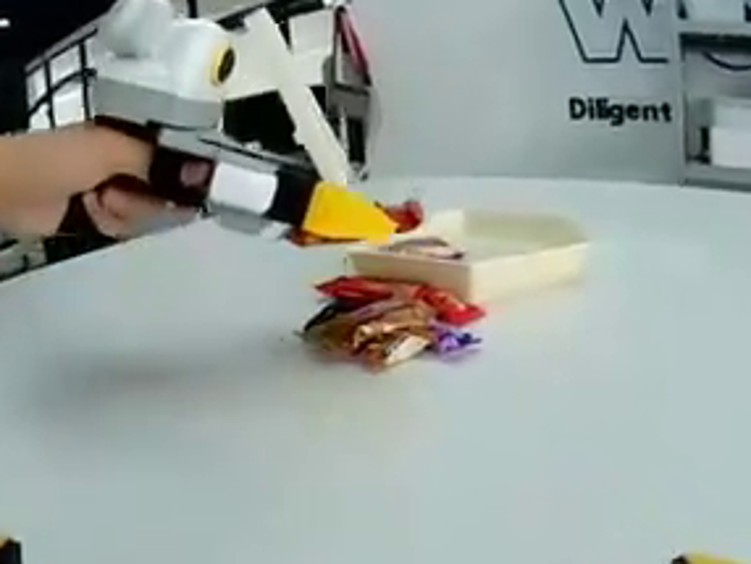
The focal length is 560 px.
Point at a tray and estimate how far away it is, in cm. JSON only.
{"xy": [500, 274], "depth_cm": 37.6}
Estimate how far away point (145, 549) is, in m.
0.177
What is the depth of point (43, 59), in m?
4.603
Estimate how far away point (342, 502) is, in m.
0.198
